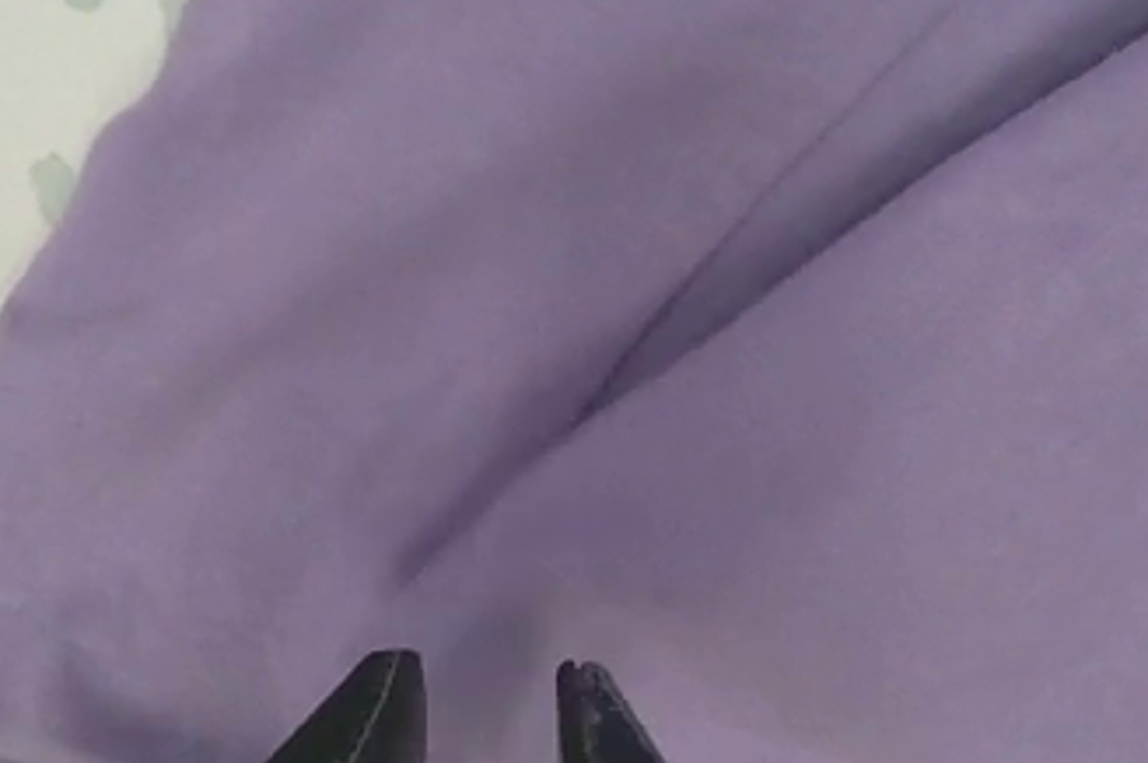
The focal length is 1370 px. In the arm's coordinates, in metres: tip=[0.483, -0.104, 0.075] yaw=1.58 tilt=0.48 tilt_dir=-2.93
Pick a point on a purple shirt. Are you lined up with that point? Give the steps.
Purple shirt: at (995, 131)
Going straight down, the gripper lands at: (539, 494)
Error right in the picture ≈ 0.057 m
Error up in the picture ≈ 0.052 m
Picture right, in the arm's axes = (cos(yaw), sin(yaw)) = (cos(1.58), sin(1.58)) = (-0.009, 1.000)
Picture up, in the arm's axes = (-sin(yaw), cos(yaw)) = (-1.000, -0.009)
Move = error right · picture right + error up · picture up = 0.057 · (-0.009, 1.000) + 0.052 · (-1.000, -0.009) = (-0.053, 0.057) m
Target = tip + move = (0.483, -0.104) + (-0.053, 0.057) = (0.430, -0.047) m
Length of the move = √((-0.053)² + 0.057²) = 0.078 m
Lined up (within 0.02 m)? 0.078 ≥ 0.02, so no
